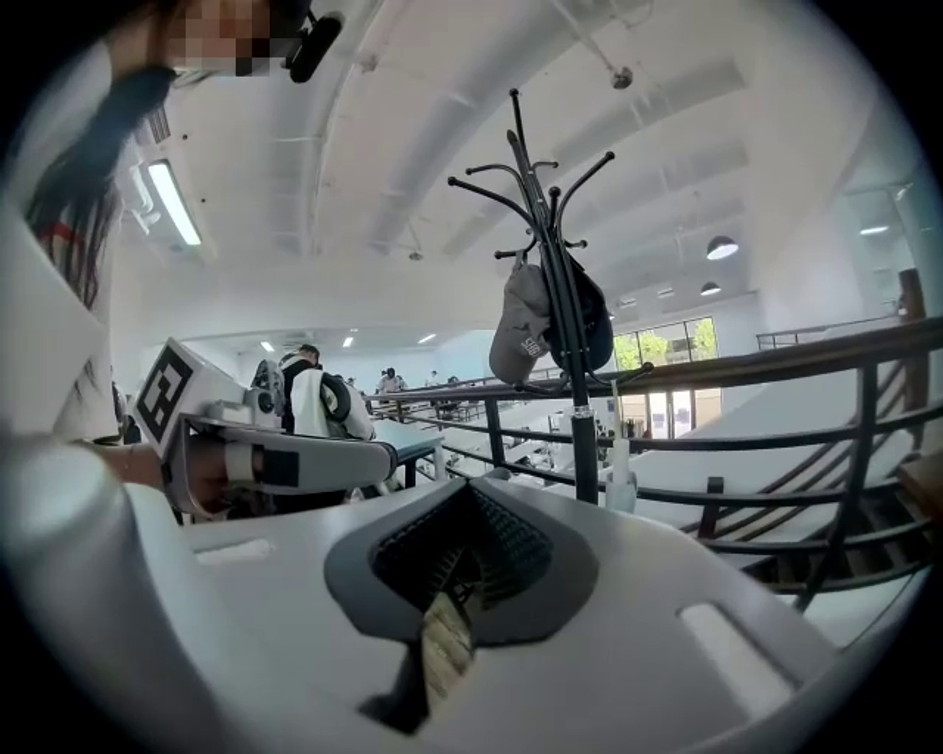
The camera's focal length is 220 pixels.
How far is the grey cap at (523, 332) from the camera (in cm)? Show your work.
Actual size ~ 26.7 cm
Edge pixels: (512, 384), (538, 267)
Size in the image = sqrt((538 - 512)**2 + (384 - 267)**2) = 120 px
Distance = focal length * actual size / size in the image = 220 * 26.7 / 120 = 49.0 cm
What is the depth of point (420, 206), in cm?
281.1
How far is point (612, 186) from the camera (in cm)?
248.3
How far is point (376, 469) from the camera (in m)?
0.126
